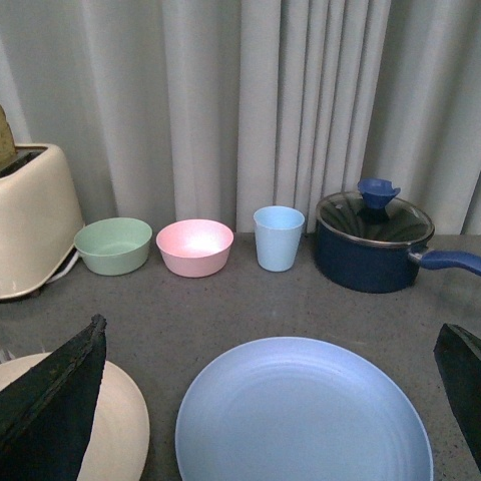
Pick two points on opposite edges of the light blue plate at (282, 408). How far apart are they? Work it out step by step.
Actual span: about 22.1 cm
Edges: (180, 409), (414, 409)
Span in the image = 414 - 180 = 234 px
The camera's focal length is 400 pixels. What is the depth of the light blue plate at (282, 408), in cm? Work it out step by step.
Distance = focal length * actual span / span in the image = 400 * 22.1 / 234 = 37.8 cm
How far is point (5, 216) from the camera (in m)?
0.48
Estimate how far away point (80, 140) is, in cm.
66.6
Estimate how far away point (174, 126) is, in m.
0.61
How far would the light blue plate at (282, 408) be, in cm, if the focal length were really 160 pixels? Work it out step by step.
Distance = focal length * actual span / span in the image = 160 * 22.1 / 234 = 15.1 cm
